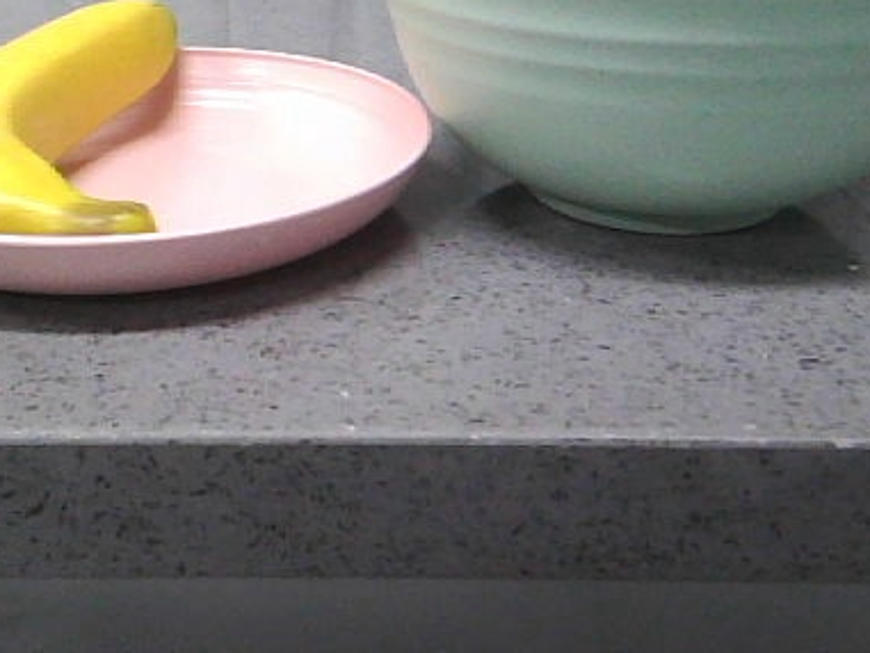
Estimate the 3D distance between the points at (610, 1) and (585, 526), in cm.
12.7
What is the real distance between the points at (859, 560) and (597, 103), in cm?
12.8
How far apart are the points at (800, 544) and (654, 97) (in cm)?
11.5
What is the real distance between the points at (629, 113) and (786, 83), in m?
0.04
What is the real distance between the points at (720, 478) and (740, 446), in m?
0.009
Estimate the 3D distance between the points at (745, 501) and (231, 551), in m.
0.12
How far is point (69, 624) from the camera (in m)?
0.29
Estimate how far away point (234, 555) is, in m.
0.26
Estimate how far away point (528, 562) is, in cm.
26.3
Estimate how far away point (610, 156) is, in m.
0.31
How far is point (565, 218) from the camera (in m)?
0.36
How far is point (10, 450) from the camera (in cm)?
25.2
